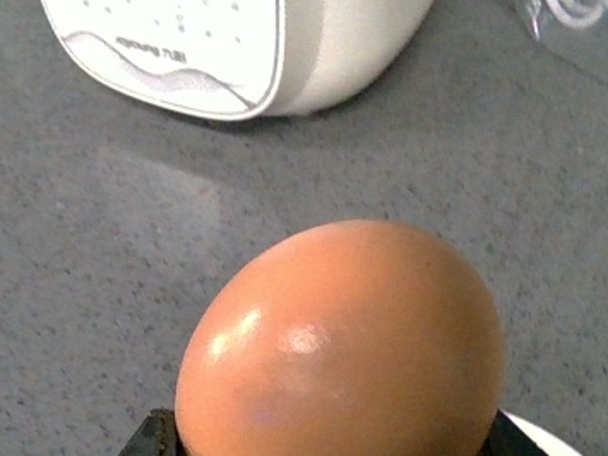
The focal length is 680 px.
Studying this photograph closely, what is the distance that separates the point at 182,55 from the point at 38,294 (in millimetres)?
137

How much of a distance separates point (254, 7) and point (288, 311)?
248 mm

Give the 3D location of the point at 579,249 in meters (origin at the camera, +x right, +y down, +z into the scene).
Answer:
(0.128, 0.011, 0.329)

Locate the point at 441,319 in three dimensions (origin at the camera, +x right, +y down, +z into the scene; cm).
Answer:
(1.7, 1.2, 8.6)

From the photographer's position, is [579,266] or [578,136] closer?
[579,266]

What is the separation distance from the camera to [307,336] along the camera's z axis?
84 mm

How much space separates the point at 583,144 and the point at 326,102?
13.9cm

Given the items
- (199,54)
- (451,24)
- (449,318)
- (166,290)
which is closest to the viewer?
(449,318)

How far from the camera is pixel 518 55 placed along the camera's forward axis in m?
0.439

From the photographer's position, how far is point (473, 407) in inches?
3.40

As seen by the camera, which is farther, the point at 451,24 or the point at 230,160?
the point at 451,24

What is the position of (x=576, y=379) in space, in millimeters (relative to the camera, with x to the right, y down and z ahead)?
(110, 62, 280)

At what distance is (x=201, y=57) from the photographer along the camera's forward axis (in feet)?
1.113

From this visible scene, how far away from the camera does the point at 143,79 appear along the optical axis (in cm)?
36.7

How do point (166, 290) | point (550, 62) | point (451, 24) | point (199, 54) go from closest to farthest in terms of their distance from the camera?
point (166, 290), point (199, 54), point (550, 62), point (451, 24)

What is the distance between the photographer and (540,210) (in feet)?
1.138

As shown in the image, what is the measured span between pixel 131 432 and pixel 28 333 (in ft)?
0.241

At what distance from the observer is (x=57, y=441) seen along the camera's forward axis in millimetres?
260

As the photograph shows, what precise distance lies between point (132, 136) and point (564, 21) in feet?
0.909

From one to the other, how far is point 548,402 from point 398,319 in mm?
214

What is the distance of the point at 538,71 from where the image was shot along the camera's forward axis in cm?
42.7

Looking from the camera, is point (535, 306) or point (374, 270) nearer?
point (374, 270)

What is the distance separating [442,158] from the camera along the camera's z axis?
37.4 cm
